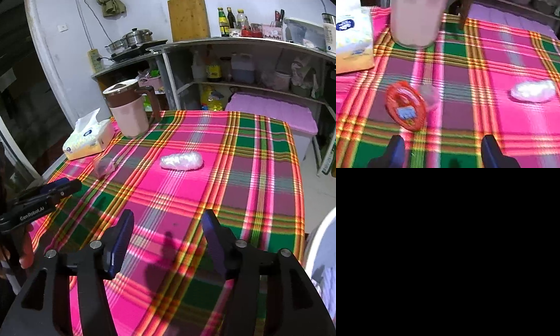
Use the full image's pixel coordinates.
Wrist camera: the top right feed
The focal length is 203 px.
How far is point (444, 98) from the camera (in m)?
0.236
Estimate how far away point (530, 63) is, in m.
0.331
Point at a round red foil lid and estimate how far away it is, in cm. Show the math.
Pixel: (405, 105)
Edges: (388, 87), (423, 125)
Span in the image = sqrt((423 - 388)^2 + (125 - 87)^2) = 52 px
Actual span ≈ 4.8 cm
Depth = focal length * actual span / span in the image = 203 * 4.8 / 52 = 18.7 cm
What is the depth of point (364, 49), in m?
0.220
